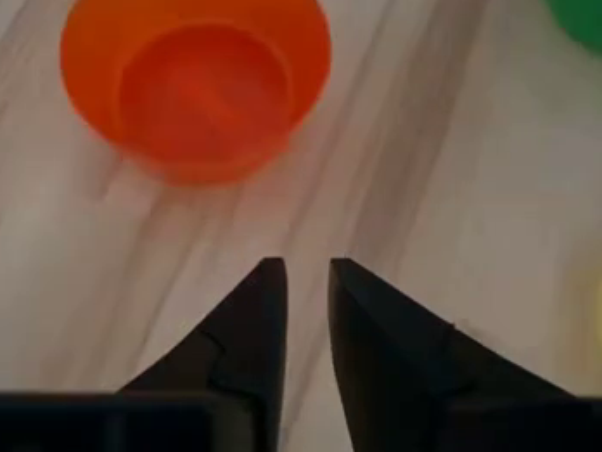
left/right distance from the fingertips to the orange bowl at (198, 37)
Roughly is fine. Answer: Left: 2 in.
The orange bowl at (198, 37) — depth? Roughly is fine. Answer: 12 in.
